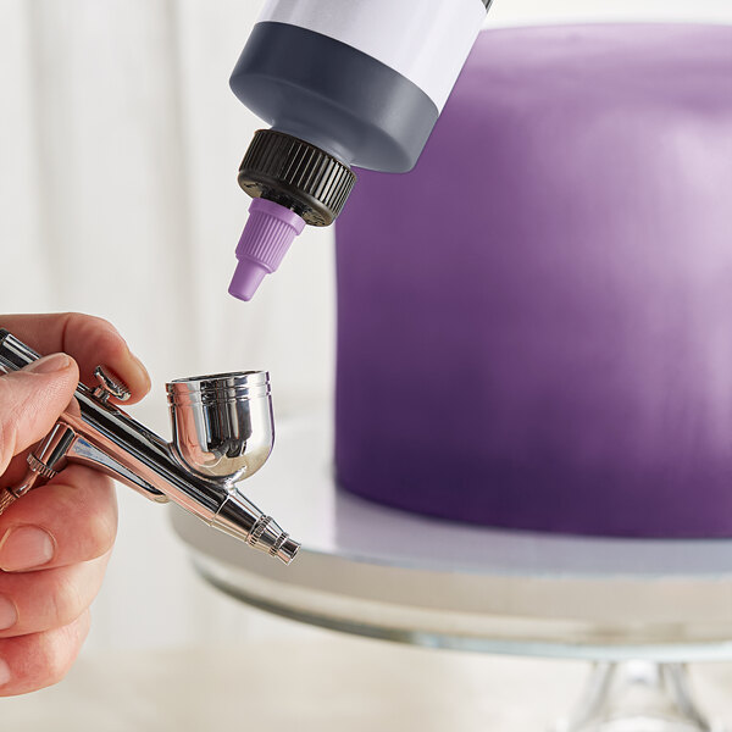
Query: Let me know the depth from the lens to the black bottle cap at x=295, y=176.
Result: around 0.365 metres
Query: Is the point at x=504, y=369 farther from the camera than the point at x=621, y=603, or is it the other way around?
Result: the point at x=504, y=369
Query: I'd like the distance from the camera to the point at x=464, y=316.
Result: around 0.515 metres
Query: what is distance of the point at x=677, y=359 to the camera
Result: around 0.501 metres
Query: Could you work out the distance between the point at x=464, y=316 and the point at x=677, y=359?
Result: around 0.069 metres
